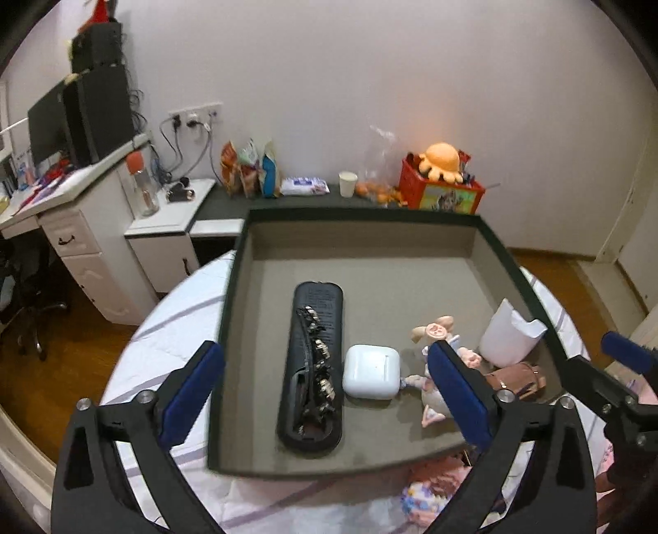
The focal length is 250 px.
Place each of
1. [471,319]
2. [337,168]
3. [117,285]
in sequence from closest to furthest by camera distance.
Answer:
[471,319] → [117,285] → [337,168]

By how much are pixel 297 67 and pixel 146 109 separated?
0.690 metres

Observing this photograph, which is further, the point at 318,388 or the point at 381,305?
the point at 381,305

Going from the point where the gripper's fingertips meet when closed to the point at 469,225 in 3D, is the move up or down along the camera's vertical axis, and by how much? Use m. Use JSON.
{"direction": "up", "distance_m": 0.091}

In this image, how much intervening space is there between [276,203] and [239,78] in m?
0.549

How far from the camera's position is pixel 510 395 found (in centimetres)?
6.1

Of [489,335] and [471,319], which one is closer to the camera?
[489,335]

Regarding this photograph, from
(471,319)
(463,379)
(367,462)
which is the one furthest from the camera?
(471,319)

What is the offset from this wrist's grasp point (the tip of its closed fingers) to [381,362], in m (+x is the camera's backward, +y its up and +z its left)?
(-0.045, -0.033, -0.043)

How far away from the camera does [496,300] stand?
240mm

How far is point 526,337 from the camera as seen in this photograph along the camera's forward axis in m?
0.157

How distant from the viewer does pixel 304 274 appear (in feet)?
0.861

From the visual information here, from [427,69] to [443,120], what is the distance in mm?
242

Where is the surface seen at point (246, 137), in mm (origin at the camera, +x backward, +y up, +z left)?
(-918, 552, 319)

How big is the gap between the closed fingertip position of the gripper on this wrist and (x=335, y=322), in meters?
0.081

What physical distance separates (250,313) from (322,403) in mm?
111

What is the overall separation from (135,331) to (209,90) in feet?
3.666

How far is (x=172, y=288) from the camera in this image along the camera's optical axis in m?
0.993

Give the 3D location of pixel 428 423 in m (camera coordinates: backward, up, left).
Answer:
(-0.143, -0.108, -0.074)

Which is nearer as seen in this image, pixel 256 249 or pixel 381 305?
pixel 381 305

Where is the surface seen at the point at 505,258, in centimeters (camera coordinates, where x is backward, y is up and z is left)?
(-22.8, 1.3, -20.2)

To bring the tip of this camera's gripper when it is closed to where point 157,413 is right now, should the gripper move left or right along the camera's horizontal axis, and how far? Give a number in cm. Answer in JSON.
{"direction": "left", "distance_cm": 5.1}

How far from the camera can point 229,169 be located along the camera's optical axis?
910 millimetres

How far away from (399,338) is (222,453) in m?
0.170

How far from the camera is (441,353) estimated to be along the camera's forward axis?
0.096 metres

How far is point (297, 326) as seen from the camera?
205 millimetres

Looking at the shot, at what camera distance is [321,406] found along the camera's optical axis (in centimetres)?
14.7
